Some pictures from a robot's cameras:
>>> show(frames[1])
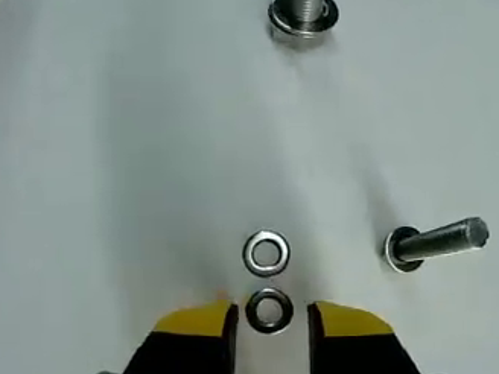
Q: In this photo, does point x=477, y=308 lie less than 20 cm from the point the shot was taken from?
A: Yes
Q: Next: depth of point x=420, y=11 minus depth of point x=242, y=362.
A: By about 5 cm.
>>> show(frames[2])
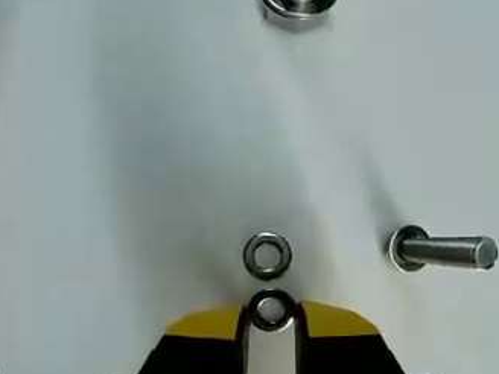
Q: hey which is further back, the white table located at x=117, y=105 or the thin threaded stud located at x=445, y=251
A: the white table
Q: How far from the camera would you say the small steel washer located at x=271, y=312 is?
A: I'd say 13 cm.
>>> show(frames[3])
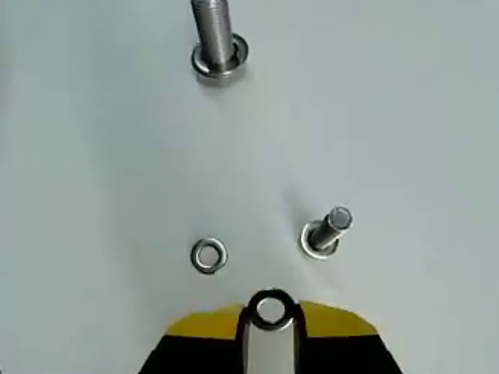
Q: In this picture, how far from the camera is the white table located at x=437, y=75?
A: Depth: 20 cm.
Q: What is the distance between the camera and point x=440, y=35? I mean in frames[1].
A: 16 cm or so.
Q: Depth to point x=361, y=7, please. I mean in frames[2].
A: The camera is 15 cm from point x=361, y=7.
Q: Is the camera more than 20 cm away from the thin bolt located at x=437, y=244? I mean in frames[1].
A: No
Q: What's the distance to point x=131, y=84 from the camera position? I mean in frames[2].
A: About 15 cm from the camera.
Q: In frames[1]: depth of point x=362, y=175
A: That's 14 cm.
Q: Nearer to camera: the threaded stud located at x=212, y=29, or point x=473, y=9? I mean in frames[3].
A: The threaded stud located at x=212, y=29 is closer.
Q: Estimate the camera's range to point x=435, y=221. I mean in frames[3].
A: That's 17 cm.
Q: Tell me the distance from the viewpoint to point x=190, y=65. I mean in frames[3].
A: Somewhere near 21 cm.
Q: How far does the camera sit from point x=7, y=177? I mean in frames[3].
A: Approximately 19 cm.
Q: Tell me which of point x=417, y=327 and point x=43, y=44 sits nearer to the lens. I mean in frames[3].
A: Point x=417, y=327 sits closer.
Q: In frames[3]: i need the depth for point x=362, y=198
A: Approximately 18 cm.
